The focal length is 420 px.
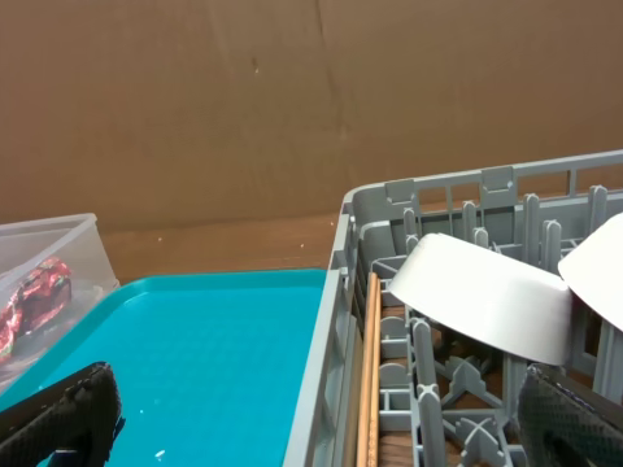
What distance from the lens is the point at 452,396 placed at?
0.28 meters

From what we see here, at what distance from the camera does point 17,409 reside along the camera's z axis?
7.0cm

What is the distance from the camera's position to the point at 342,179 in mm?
620

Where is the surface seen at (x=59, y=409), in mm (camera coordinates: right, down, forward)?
(-45, 31, 75)

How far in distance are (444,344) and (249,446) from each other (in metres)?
0.16

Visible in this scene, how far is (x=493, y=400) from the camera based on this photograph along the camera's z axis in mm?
276

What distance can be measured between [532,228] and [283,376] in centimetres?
27.0

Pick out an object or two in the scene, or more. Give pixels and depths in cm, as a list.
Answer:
- cardboard wall [295,104]: 58.4 cm

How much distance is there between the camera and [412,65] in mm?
520

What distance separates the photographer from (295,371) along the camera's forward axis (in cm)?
35.8

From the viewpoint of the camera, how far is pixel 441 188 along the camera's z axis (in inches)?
16.44

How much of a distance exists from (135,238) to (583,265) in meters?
0.67

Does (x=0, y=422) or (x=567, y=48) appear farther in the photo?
(x=567, y=48)

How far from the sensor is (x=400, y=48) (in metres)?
0.51

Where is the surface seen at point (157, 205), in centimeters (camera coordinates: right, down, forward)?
(-26.8, -4.9, 73.8)

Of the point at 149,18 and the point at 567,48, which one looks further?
the point at 149,18

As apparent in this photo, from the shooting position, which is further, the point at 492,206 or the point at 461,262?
the point at 492,206

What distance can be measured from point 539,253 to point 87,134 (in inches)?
27.29
